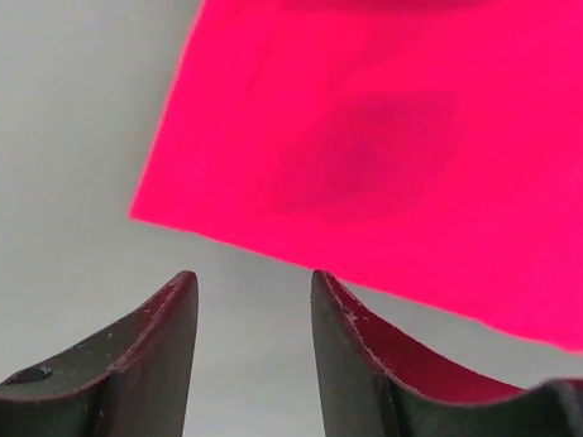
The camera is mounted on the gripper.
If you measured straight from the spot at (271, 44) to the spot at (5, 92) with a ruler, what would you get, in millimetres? 79 millimetres
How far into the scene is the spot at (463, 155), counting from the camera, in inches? 6.3 inches
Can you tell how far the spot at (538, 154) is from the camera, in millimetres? 160 millimetres
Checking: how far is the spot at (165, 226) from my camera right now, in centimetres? 16.9 centimetres
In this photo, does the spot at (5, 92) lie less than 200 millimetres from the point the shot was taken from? yes
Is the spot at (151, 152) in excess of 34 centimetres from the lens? no
